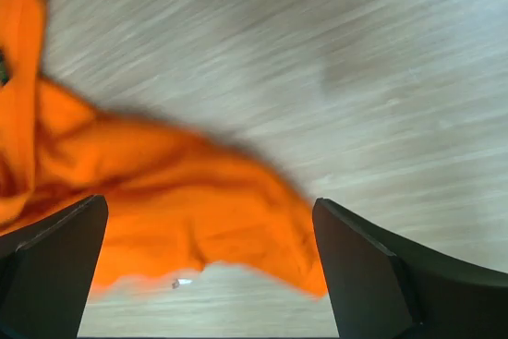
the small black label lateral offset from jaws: Left by 12.5 cm.
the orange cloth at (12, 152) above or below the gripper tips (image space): Above.
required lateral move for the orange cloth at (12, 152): Left.
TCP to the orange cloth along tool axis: 7.8 cm.
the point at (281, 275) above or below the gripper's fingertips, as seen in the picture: Below.
